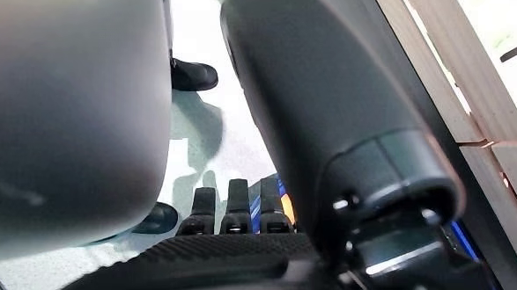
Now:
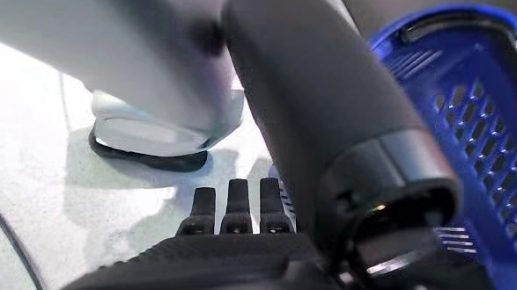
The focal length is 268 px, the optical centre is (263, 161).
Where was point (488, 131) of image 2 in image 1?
hidden
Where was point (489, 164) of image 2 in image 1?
hidden
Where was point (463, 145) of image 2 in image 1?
hidden
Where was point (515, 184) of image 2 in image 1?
hidden
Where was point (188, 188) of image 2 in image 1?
hidden
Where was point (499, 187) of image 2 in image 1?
hidden
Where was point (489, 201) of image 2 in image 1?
hidden
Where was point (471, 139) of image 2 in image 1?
hidden
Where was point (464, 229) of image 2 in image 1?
hidden
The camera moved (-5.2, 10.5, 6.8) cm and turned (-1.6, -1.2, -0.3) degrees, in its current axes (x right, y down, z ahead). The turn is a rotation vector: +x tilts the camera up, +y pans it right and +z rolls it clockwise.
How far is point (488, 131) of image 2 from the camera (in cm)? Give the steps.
In image 1: hidden, so can't triangulate
Depth ≈ 30.7 cm
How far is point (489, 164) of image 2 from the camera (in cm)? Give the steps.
In image 1: hidden, so can't triangulate
Depth ≈ 32.5 cm
